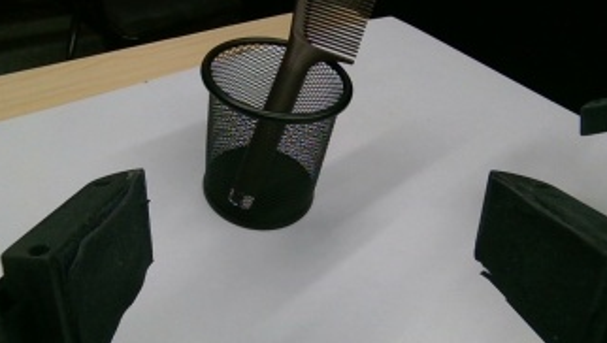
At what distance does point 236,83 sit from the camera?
0.927ft

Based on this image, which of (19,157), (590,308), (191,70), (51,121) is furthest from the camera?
(191,70)

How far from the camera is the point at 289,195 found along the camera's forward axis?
10.57 inches

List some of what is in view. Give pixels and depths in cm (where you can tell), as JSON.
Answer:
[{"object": "mesh cup", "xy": [276, 136]}, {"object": "comb", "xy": [304, 59], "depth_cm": 26.2}]

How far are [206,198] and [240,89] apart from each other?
0.268 ft

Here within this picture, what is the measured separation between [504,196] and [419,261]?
0.684ft

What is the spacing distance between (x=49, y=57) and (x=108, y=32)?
725mm

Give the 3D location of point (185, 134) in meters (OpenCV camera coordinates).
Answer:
(-0.099, -0.031, 0.341)

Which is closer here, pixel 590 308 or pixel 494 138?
pixel 590 308

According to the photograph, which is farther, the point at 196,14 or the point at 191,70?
the point at 196,14

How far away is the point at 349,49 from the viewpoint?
261mm

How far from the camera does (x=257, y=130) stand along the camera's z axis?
0.23 metres

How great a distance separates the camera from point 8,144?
11.66 inches

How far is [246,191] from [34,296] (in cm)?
19.7

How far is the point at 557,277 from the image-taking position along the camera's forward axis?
3.08 inches

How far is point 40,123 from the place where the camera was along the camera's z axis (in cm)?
31.8

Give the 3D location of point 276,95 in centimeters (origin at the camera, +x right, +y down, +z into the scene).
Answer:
(-1.8, -4.8, 26.4)

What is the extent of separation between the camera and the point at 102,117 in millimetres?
338
